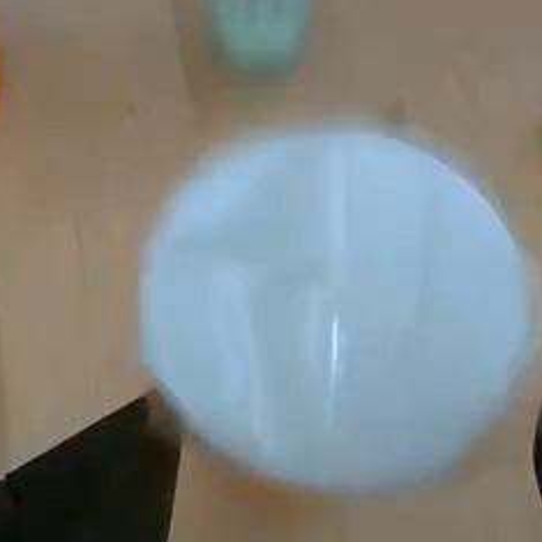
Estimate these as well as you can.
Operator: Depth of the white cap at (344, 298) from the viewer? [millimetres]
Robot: 90 mm.
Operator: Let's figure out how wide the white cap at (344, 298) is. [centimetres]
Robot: 4.7 cm.
